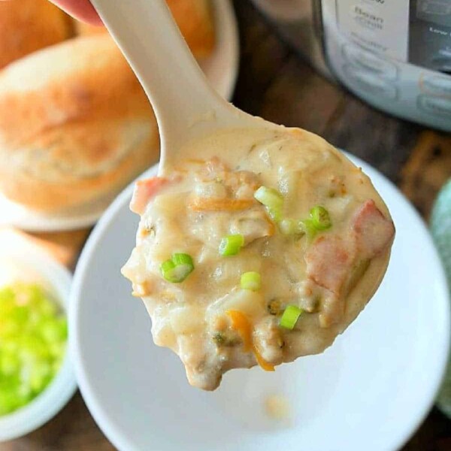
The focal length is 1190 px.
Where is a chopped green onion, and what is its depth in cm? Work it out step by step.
Position in the image: (177, 267)
Edges: (163, 276), (192, 258)
Size in the image = √((192 − 163)² + (276 − 258)²) = 34 px
True size ≈ 1.1 cm
Distance from the camera = focal length × true size ÷ size in the image = 1190 × 1.1 ÷ 34 = 38.5 cm
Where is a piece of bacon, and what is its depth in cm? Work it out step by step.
Position in the image: (330, 261)
Edges: (327, 289), (333, 235)
Size in the image = √((333 − 327)² + (289 − 235)²) = 54 px
True size ≈ 1.7 cm
Distance from the camera = focal length × true size ÷ size in the image = 1190 × 1.7 ÷ 54 = 37.5 cm
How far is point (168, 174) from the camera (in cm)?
39.6
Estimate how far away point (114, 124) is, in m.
0.501
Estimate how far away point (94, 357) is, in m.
0.459
